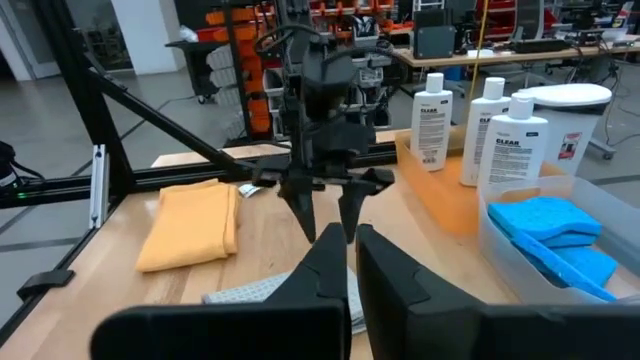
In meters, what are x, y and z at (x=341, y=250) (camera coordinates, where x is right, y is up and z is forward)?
(0.005, -0.017, 0.083)

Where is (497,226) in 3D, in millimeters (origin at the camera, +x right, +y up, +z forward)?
(215, -54, 397)

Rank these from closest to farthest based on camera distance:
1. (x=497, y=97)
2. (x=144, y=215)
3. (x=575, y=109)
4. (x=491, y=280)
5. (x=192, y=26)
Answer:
(x=491, y=280), (x=497, y=97), (x=144, y=215), (x=575, y=109), (x=192, y=26)

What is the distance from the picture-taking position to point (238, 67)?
249.3 centimetres

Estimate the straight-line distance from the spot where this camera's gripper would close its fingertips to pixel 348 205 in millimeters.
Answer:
309

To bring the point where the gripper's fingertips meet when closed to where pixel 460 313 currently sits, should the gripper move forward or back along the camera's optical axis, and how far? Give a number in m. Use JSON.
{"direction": "back", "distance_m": 0.067}

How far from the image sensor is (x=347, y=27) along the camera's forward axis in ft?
6.763

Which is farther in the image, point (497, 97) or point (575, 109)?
point (575, 109)

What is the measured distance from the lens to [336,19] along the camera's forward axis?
203.8cm

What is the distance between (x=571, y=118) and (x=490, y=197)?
1.810 metres

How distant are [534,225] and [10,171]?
90.5cm

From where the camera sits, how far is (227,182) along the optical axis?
64.4cm

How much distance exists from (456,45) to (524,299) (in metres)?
2.289

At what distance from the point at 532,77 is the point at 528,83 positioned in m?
0.195

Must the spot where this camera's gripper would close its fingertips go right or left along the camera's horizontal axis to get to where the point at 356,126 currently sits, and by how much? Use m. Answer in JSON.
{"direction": "right", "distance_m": 0.030}

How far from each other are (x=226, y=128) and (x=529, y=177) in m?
2.855

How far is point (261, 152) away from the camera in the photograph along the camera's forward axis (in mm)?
746

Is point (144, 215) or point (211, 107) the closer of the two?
point (144, 215)

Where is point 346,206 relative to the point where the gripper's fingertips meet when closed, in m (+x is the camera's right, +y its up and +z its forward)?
(0.021, -0.012, 0.309)

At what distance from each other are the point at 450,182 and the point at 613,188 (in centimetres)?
215.3

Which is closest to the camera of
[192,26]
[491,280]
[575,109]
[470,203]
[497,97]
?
[491,280]

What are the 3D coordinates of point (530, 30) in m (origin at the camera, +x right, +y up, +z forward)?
(2.275, 1.663, 3.509)

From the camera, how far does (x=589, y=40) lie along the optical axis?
2.102 m

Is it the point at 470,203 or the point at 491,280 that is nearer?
the point at 491,280

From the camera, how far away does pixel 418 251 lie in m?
0.438

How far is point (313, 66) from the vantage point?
1.188 ft

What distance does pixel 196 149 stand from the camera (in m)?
0.610
